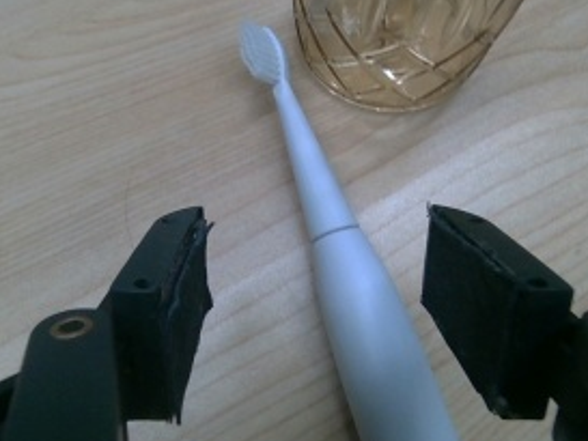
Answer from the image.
Q: Pixel (238, 151) and the electric toothbrush at (350, 280): which one is nearer to the camera?
A: The electric toothbrush at (350, 280).
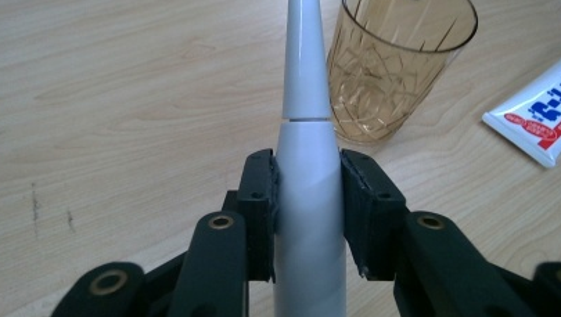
Q: Pixel (25, 15) and the white electric toothbrush at (304, 164): which one is nearer to the camera?
A: The white electric toothbrush at (304, 164).
